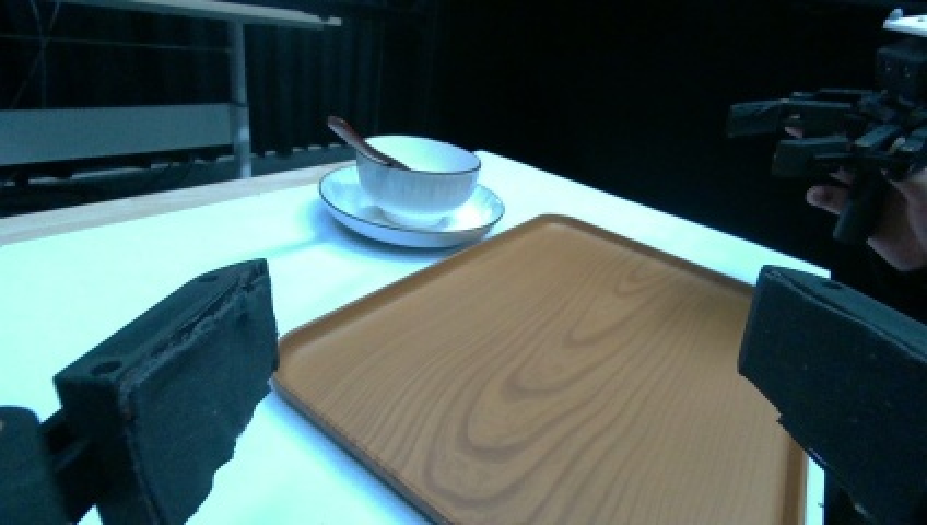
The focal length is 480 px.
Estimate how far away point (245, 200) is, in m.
0.47
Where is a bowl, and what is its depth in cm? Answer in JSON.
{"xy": [416, 193], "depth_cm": 40.7}
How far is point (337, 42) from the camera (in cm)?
238.2
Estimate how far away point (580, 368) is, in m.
0.31
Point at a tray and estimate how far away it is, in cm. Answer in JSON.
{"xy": [523, 381], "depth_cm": 28.8}
